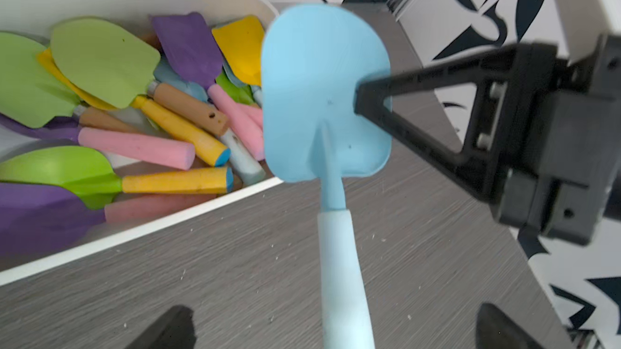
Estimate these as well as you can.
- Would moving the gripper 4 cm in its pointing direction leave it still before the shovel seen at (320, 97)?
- yes
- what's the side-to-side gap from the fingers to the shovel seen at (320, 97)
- left by 0.3 cm
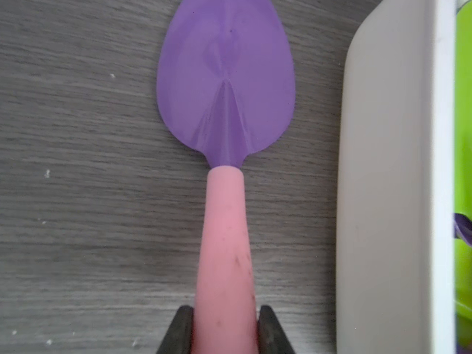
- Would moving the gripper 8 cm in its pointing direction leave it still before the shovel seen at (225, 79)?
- no
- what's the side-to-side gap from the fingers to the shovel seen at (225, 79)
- right by 0.2 cm
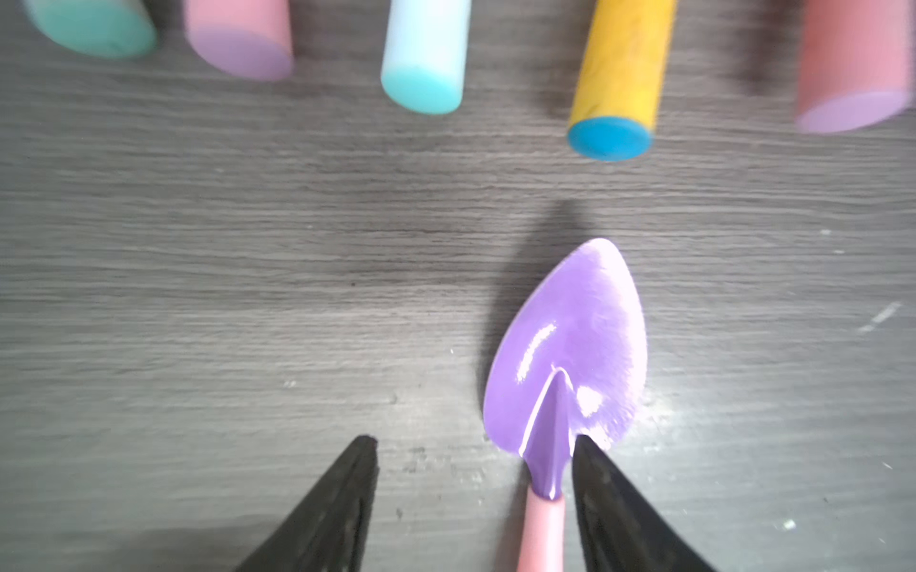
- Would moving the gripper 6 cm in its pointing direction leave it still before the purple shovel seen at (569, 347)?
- no
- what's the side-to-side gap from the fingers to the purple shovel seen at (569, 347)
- right by 4.2 cm
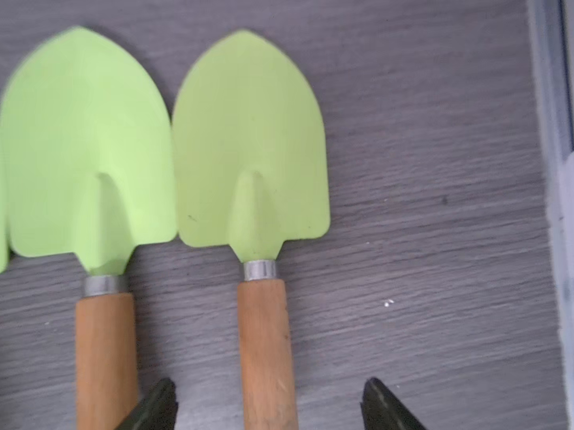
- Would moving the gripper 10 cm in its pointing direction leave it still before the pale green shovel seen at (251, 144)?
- no
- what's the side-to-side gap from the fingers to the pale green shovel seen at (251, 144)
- left by 1.3 cm
